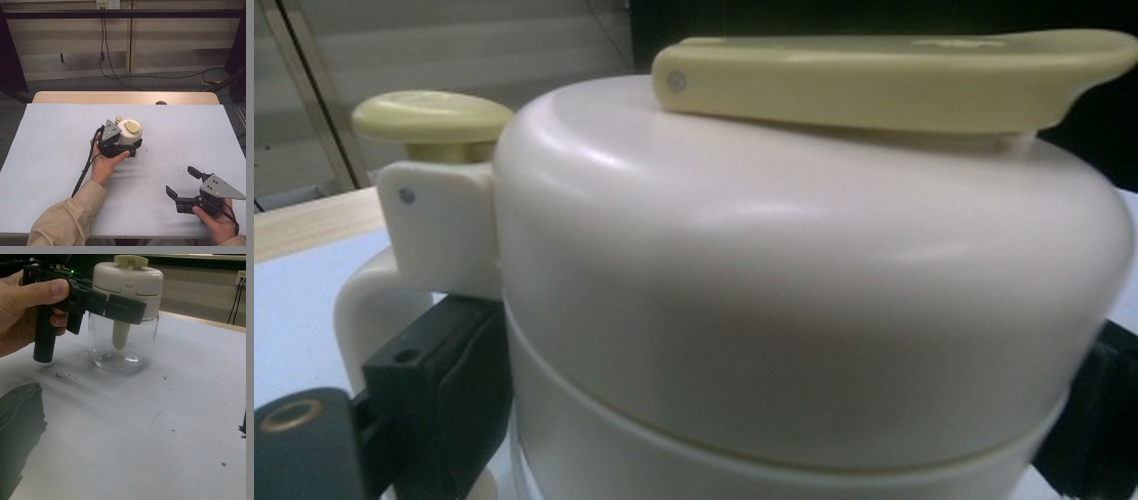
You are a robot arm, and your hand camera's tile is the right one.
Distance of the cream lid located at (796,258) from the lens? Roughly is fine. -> 4 cm
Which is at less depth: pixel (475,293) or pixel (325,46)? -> pixel (475,293)
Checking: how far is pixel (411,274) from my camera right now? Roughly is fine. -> 7 cm
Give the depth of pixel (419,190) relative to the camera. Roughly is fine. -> 7 cm
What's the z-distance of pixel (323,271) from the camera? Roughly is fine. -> 20 cm
